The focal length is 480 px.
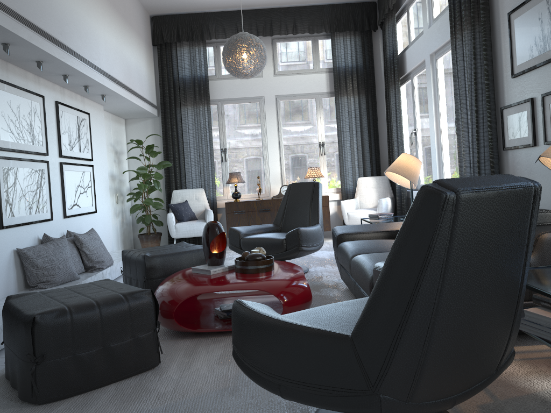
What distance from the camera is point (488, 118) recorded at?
3.69 meters

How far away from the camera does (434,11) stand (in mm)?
4991

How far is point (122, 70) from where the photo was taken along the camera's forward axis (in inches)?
207

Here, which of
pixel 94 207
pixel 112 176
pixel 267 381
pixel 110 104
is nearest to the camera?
pixel 267 381

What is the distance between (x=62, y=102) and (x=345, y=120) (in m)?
3.77

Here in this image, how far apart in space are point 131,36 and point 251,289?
13.9 ft

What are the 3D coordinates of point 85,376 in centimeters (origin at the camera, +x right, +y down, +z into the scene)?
(-80, 80, 201)

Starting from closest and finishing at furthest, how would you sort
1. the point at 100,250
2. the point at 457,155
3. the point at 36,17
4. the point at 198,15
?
the point at 36,17 → the point at 100,250 → the point at 457,155 → the point at 198,15

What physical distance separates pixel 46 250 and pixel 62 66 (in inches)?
58.1

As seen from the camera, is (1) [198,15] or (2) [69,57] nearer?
(2) [69,57]

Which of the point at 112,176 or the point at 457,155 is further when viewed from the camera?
the point at 112,176

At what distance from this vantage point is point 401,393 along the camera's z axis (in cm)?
119

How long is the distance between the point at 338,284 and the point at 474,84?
6.30 ft

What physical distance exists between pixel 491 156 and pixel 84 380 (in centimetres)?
317

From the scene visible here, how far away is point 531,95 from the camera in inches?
126

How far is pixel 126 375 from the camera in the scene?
213cm

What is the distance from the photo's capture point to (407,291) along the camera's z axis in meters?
1.12

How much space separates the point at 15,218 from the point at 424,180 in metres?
4.33

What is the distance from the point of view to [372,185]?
6569 millimetres

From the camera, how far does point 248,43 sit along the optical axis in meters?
5.50

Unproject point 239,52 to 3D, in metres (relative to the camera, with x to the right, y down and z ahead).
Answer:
(-0.39, -1.45, 5.12)

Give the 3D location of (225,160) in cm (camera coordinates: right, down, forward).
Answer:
(-71, -38, 682)

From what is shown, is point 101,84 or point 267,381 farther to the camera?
point 101,84
